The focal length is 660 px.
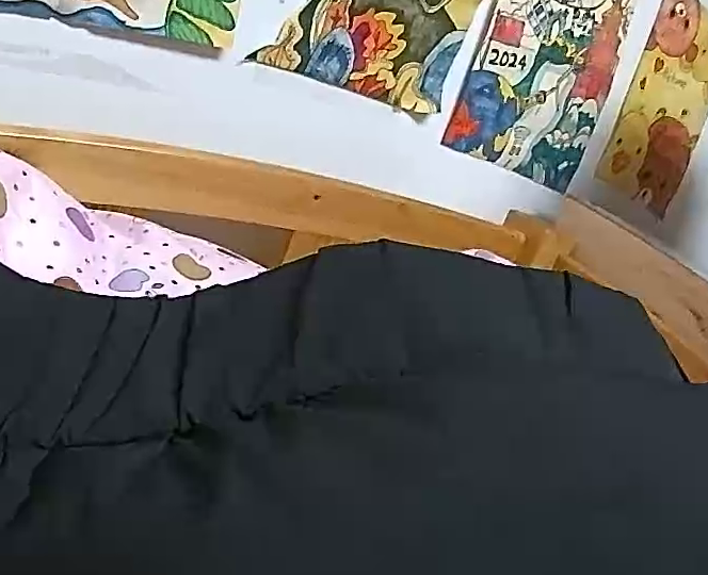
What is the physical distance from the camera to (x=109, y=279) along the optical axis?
10.04 inches

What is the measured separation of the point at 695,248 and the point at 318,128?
882 mm

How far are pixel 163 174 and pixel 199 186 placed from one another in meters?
0.034

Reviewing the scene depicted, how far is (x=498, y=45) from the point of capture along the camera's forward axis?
711 millimetres

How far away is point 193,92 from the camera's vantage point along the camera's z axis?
0.555 m

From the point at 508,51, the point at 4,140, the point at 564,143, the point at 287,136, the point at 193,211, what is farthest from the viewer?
the point at 564,143

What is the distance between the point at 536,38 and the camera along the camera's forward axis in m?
0.737

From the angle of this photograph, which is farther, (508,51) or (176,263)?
(508,51)

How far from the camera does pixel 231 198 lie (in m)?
0.553

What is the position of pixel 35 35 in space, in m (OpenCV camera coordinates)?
(-0.238, -0.216, 0.458)

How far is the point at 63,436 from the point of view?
140mm

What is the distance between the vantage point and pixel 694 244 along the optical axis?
1.165 meters

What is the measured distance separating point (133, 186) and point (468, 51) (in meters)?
0.403

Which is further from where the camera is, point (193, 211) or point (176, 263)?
point (193, 211)

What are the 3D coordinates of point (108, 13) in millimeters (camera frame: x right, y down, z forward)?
(-186, -235, 483)

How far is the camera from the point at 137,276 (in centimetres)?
26.9

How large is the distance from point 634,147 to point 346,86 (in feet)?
1.715

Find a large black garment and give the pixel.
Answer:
(211, 512)
